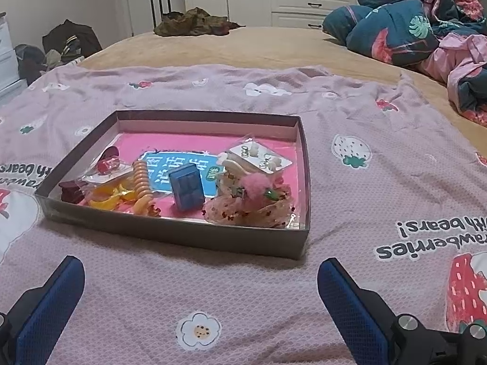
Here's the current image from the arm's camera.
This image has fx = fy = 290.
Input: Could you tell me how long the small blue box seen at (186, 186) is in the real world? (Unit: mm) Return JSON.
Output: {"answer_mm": 52}
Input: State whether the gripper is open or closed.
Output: Open
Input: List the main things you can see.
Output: Shallow box of small accessories, printed bedsheet, bundled bedding, dark bags, drawers, gripper fingers
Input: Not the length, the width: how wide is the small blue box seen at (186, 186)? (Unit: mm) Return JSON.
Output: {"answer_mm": 33}
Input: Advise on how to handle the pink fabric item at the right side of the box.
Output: Grip it gently around its soft bunched middle and lift slowly so it doesn't snag the things beside it.
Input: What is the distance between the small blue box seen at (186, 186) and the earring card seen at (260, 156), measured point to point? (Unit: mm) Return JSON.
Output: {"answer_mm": 88}
